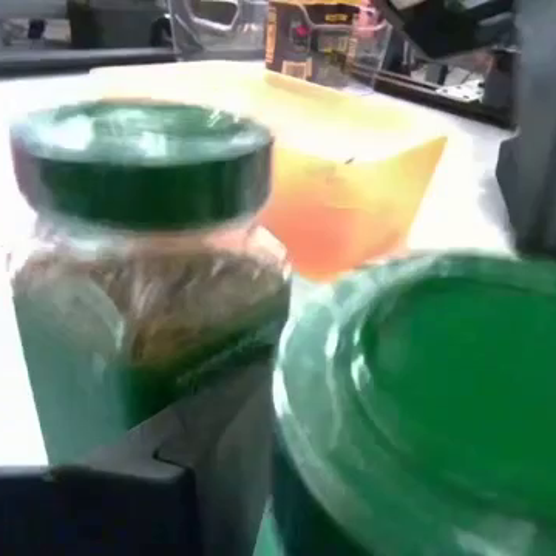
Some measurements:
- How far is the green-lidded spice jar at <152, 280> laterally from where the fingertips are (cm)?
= left: 4.1
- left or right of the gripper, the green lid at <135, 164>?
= left
